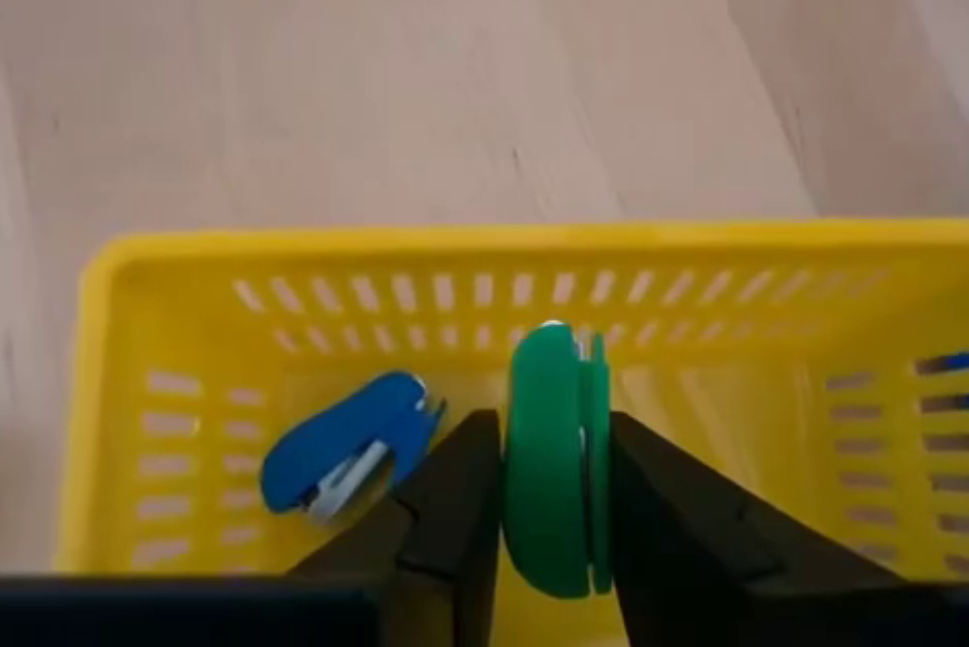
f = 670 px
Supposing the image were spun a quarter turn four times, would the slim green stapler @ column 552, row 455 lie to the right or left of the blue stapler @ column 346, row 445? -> right
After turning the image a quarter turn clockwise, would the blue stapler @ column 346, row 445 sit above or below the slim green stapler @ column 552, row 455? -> above
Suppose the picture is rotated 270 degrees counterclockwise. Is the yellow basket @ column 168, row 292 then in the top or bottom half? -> top
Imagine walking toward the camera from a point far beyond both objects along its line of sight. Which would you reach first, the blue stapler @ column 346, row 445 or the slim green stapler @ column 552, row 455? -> the blue stapler
